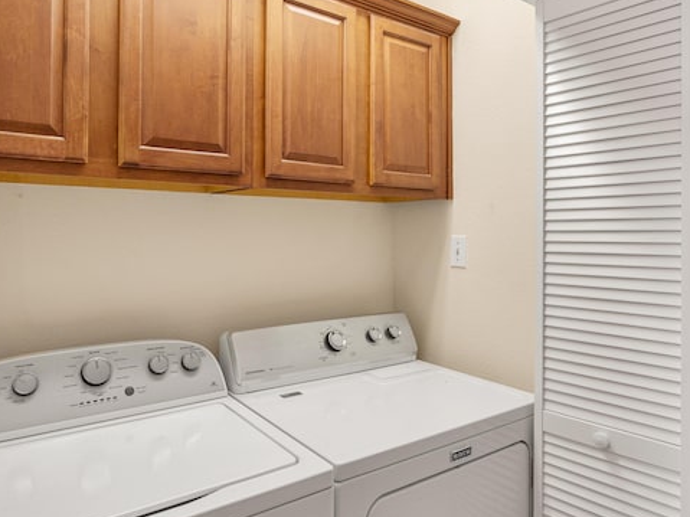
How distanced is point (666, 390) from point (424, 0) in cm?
178

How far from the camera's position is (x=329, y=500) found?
1.19m

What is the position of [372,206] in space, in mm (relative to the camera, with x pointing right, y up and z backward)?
(126, 243, -2334)

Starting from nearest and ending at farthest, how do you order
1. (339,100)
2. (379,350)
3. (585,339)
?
(585,339), (339,100), (379,350)

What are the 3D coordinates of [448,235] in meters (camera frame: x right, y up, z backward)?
(0.44, 0.10, -2.14)

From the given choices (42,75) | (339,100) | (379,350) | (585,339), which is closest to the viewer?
(42,75)

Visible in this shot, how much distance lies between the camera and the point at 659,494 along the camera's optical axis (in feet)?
4.30

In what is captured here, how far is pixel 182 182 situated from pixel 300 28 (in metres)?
0.67

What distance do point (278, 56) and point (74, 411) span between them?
4.03 ft

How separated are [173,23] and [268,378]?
117 cm

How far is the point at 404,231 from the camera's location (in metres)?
2.36

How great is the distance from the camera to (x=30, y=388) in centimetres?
137

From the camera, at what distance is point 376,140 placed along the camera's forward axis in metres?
1.84

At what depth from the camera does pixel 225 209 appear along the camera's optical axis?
1.89 metres

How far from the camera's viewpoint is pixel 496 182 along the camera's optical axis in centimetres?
194

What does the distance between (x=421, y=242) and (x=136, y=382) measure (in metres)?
1.31

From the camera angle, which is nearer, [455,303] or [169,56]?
[169,56]

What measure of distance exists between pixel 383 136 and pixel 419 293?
770mm

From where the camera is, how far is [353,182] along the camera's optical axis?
1.81 meters

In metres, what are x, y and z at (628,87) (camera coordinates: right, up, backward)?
(0.74, 0.45, -1.32)

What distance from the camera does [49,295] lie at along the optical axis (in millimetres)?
1554

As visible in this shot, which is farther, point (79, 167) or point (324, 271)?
point (324, 271)

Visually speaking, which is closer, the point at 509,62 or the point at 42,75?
the point at 42,75
